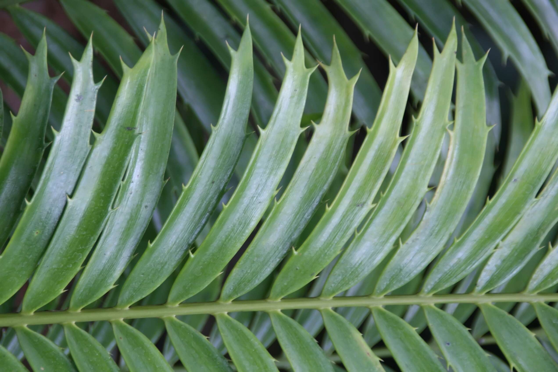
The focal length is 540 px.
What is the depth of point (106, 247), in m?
0.256
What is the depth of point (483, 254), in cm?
27.5
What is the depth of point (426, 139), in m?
0.261
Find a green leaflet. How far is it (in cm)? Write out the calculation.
Location: (136, 179)
Edge pixels: (87, 304), (161, 18)
Span in pixels = sqrt((161 - 87)^2 + (304 - 18)^2) = 295 px
Real span: about 14.0 cm
Depth = focal length * real span / span in pixels = 540 * 14.0 / 295 = 25.6 cm
